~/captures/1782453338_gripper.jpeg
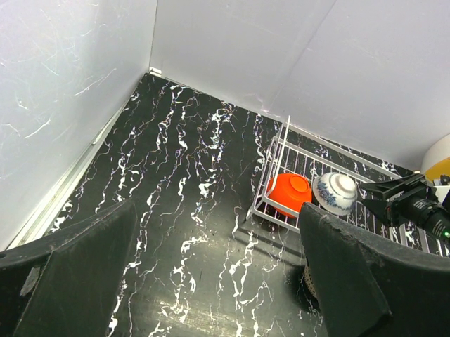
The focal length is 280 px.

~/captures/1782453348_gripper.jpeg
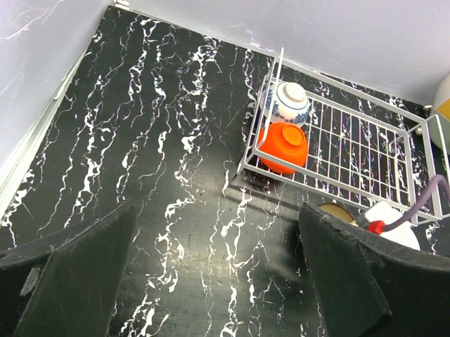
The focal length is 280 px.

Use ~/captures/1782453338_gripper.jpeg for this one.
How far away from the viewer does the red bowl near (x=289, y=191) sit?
0.597 metres
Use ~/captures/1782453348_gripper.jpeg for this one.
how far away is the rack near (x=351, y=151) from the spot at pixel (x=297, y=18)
0.363 metres
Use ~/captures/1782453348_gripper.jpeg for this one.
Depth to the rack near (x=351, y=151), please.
0.692 metres
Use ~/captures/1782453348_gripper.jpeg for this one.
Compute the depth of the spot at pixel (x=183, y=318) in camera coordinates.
0.429 metres
